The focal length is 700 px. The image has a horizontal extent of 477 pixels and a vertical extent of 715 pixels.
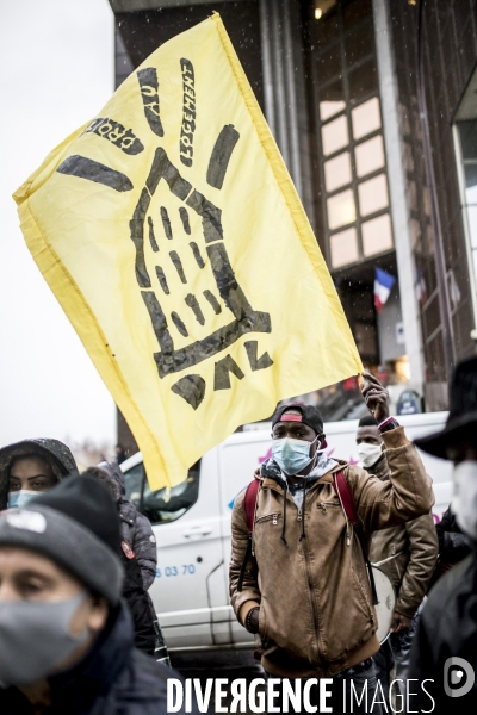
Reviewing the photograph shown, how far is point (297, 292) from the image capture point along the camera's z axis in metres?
3.25

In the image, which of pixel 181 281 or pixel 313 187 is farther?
pixel 313 187

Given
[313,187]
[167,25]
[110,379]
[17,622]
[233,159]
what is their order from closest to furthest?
[17,622], [110,379], [233,159], [313,187], [167,25]

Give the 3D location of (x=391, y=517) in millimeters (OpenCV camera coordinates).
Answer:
(654, 684, 2980)

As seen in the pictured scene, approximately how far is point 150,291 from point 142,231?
1.08 feet

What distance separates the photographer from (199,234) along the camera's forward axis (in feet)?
11.2

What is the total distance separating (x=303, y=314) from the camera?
126 inches

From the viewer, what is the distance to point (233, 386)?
10.4 ft

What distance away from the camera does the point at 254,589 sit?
3408 mm

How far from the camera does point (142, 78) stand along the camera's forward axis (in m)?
3.59

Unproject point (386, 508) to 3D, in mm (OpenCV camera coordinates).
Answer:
(638, 649, 3004)

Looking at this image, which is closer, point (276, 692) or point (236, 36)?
point (276, 692)

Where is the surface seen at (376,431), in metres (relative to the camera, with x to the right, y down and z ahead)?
(1.01, 0.55, 5.11)

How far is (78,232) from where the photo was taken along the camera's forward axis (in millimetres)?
3262

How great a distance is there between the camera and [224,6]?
31609mm

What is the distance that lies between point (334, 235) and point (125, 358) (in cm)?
2576

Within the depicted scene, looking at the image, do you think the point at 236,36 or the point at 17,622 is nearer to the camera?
the point at 17,622

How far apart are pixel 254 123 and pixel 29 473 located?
205 cm

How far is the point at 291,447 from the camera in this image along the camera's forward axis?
3369 mm

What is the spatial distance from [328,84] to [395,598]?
27577 millimetres

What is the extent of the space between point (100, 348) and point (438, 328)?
1881 centimetres

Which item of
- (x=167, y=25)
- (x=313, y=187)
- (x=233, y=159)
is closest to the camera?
(x=233, y=159)

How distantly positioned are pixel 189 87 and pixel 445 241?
15.8 metres
